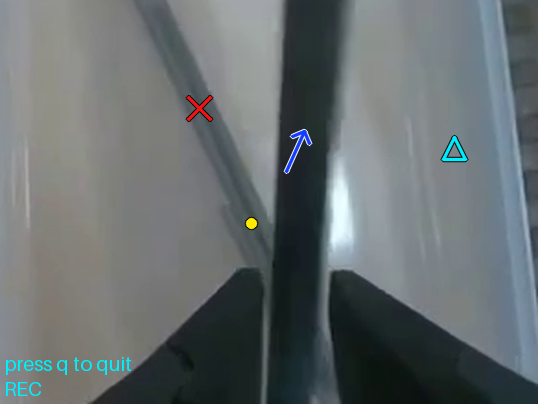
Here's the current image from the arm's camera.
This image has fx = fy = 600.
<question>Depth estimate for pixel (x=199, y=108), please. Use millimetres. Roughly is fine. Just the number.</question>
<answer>167</answer>
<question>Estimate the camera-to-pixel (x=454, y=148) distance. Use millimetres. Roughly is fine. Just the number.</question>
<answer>165</answer>
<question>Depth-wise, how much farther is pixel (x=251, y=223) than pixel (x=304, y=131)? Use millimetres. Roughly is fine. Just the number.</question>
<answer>70</answer>
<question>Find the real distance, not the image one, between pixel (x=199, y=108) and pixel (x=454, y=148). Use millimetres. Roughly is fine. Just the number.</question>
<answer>70</answer>
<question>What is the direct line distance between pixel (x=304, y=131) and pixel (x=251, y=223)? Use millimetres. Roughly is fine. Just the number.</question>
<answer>73</answer>
